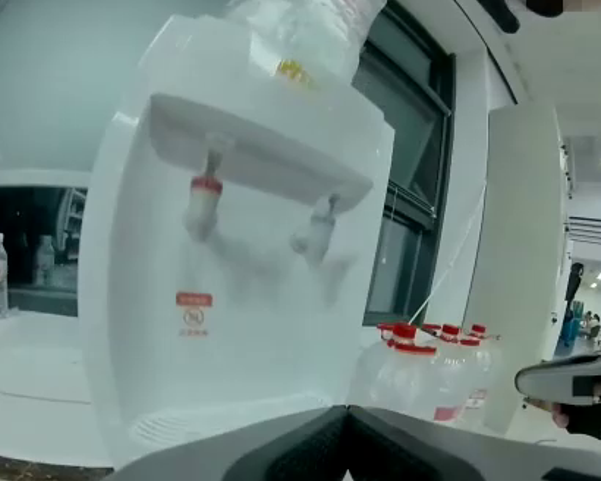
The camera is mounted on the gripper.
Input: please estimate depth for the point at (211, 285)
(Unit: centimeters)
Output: Looks like 21.3 centimeters.
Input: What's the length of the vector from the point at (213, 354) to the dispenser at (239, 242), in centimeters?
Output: About 11.8 centimeters, straight-line.
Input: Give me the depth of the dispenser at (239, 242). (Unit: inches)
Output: It's 9.0 inches away.
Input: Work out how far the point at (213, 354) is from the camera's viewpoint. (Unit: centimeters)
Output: Maybe 20.6 centimeters.
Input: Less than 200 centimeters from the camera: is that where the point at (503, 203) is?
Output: Yes.
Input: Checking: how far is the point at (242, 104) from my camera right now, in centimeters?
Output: 19.3 centimeters, roughly.
